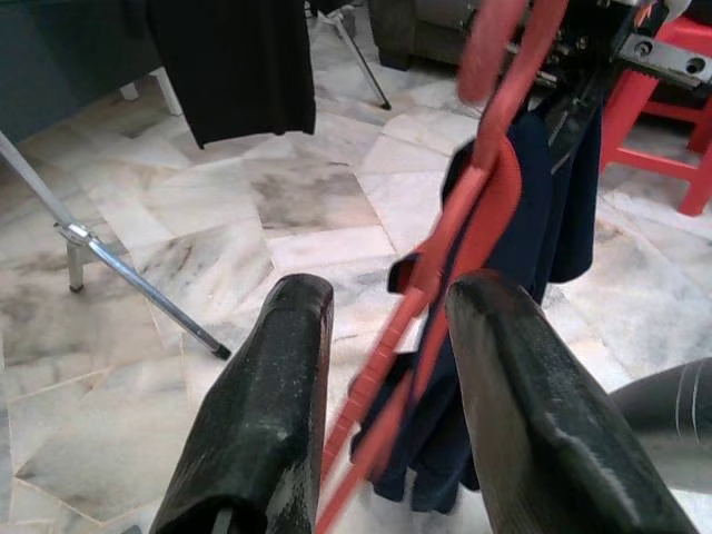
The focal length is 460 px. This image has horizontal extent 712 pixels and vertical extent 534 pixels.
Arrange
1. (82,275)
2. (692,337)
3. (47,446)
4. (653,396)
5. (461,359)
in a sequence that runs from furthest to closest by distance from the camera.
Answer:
1. (82,275)
2. (692,337)
3. (47,446)
4. (653,396)
5. (461,359)

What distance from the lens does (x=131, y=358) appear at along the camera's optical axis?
3.179 feet

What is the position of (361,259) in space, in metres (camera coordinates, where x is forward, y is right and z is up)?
(1.142, 0.001, 0.014)

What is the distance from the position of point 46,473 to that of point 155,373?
24.5 centimetres

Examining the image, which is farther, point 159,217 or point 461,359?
point 159,217

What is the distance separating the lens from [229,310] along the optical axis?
1.046 meters

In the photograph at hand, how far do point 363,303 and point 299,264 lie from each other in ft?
0.660

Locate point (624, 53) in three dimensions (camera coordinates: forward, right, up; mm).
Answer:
(183, 108, 87)

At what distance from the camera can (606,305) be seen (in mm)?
1040

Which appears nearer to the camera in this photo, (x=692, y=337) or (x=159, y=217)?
(x=692, y=337)

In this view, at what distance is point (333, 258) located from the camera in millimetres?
1146

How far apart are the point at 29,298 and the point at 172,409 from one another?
1.688ft

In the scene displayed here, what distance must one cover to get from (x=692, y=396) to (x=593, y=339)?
712 mm

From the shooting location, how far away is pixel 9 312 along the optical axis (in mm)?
1060

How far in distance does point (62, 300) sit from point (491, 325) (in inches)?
49.06

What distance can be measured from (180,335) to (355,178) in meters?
0.677

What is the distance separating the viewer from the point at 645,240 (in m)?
1.169

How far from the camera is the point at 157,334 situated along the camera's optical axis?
1007mm

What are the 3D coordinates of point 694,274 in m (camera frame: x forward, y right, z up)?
(1.093, 0.819, -0.022)

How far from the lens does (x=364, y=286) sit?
108.3cm

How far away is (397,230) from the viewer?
1.212 metres

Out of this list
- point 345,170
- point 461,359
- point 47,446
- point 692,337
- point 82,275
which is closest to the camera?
point 461,359
